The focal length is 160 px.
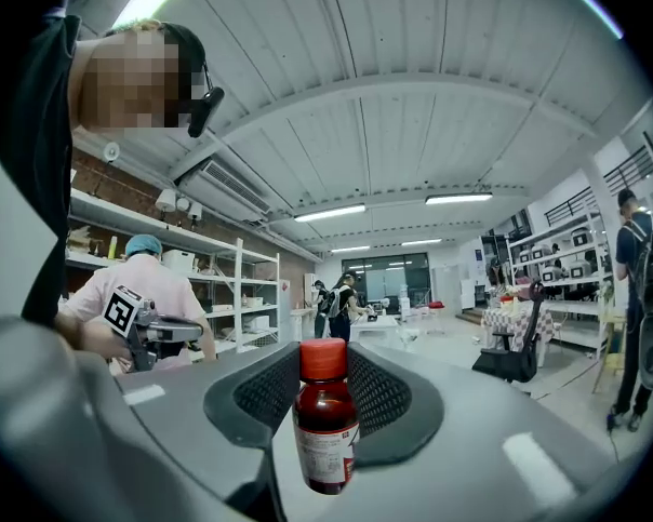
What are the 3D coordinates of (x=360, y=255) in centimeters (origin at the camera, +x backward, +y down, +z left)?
(-546.1, -18.2, -115.4)

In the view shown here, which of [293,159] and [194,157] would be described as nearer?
[194,157]

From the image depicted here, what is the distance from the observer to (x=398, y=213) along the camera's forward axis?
3.46 meters

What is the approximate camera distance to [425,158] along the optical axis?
180.9cm

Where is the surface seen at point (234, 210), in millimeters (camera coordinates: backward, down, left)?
(-2406, -832, 1513)

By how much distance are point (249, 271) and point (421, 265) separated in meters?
5.11

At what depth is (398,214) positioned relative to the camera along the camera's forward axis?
3523 millimetres

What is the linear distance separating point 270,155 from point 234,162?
0.52 meters

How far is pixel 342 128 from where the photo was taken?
1.46 m

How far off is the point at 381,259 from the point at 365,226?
70.31 inches

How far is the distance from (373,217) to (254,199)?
261.4cm

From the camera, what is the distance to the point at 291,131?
4.833 feet

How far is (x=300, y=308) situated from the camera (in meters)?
5.18

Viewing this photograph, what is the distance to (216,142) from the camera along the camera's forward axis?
1223 millimetres

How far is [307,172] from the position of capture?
2164mm

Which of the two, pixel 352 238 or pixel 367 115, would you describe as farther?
pixel 352 238

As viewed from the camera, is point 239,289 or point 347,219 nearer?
point 239,289

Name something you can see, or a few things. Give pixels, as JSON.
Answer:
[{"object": "small bottle", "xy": [325, 427]}]
